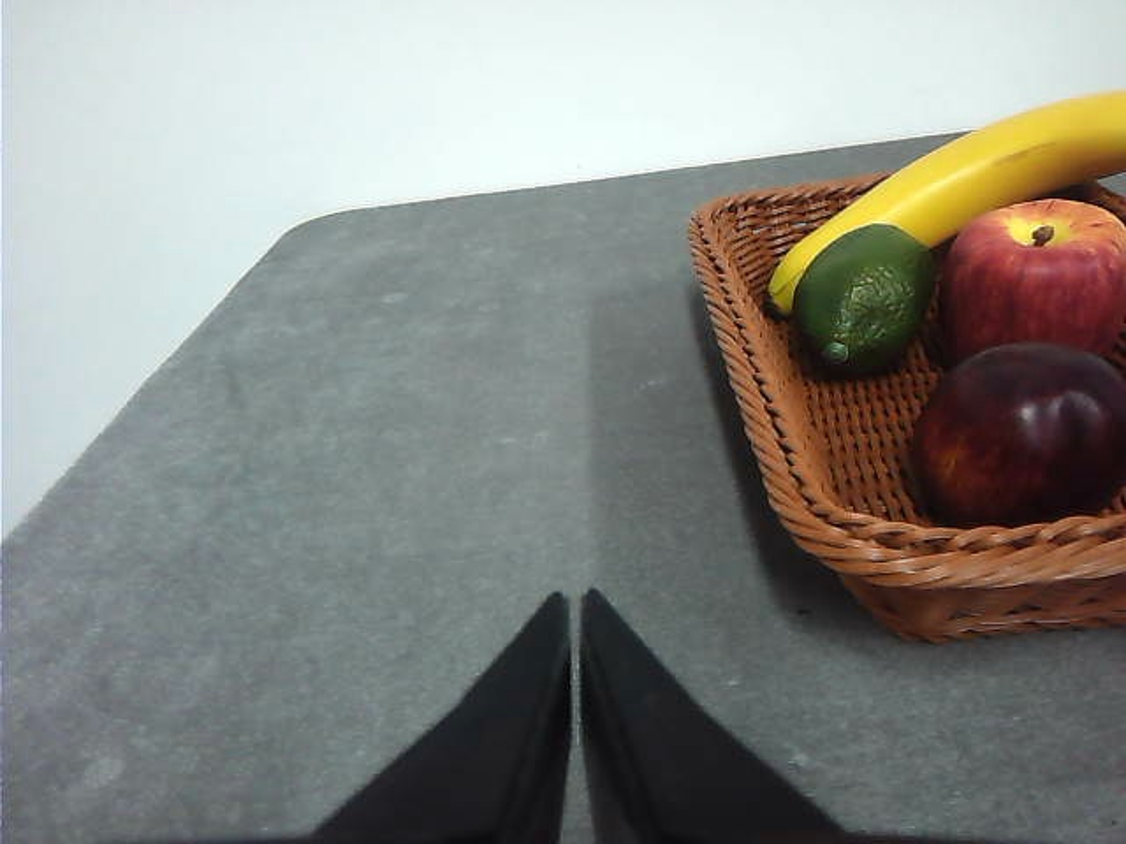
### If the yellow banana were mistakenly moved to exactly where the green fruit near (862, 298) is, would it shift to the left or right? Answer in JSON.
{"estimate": "left"}

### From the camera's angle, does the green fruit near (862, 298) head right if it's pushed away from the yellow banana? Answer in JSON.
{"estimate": "no"}

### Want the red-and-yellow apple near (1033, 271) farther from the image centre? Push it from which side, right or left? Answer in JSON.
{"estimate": "left"}

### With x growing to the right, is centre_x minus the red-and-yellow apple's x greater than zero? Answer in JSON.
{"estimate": "no"}

